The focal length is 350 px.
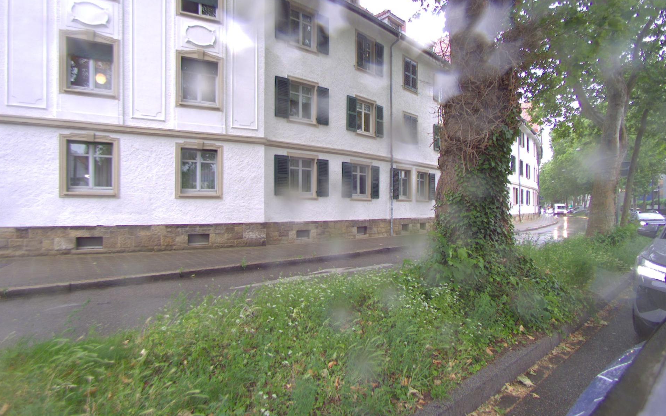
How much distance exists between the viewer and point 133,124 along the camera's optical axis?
10995 millimetres

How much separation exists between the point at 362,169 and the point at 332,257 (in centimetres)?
706

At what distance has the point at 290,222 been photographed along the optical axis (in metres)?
13.7

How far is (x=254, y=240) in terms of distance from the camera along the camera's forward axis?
12.5 meters

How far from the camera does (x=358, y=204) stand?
53.0 feet

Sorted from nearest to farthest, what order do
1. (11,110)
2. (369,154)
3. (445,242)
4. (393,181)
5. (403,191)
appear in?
(445,242)
(11,110)
(369,154)
(393,181)
(403,191)

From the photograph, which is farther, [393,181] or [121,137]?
[393,181]

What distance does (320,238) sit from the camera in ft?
47.7

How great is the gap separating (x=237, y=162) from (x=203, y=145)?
1.27 metres

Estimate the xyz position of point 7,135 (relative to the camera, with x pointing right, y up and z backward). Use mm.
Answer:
(-9175, 1965, -9682)

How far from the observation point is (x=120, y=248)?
10.8 meters

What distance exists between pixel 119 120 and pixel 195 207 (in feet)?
11.3

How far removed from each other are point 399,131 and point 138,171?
12.5 m

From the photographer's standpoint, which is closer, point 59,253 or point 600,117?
point 59,253

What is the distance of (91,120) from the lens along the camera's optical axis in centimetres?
1047

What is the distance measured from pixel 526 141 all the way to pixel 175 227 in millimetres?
38642

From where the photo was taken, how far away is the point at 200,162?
12.0 meters

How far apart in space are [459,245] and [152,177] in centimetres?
1035

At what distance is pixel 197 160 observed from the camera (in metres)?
12.0

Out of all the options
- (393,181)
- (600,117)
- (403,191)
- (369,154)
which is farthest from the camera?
(403,191)

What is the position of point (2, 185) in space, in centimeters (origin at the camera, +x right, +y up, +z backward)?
(-928, 60, -966)

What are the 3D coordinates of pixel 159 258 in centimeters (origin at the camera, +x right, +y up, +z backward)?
(-488, -136, -972)

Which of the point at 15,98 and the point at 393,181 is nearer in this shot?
the point at 15,98
